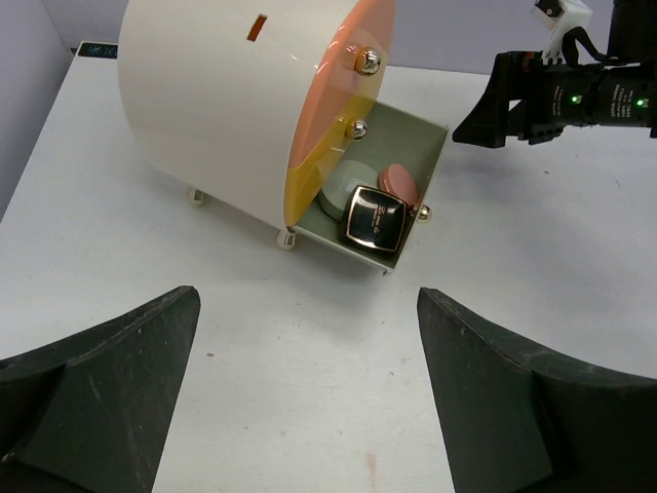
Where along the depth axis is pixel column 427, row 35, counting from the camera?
By my estimate, pixel column 427, row 35 is 0.622 metres from the camera.

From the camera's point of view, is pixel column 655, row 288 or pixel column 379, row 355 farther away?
When pixel column 379, row 355 and pixel column 655, row 288 are compared by camera distance, the farther is pixel column 655, row 288.

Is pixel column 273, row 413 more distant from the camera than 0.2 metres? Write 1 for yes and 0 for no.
1

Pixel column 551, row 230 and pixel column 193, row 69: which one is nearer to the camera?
Looking at pixel column 551, row 230 and pixel column 193, row 69, the camera sits closer to pixel column 193, row 69.

